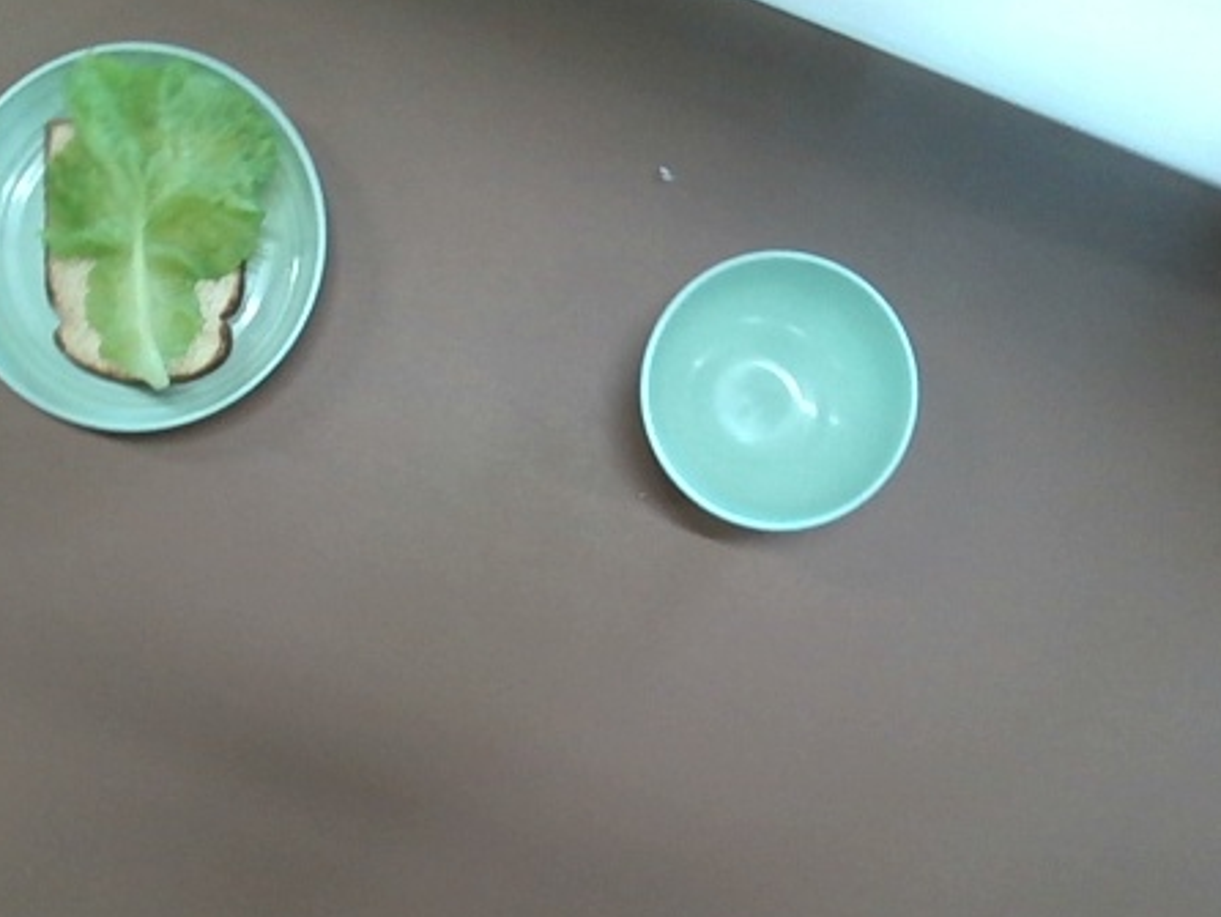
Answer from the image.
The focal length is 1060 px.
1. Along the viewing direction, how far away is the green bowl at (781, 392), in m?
Approximately 0.549 metres.
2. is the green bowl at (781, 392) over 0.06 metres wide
yes
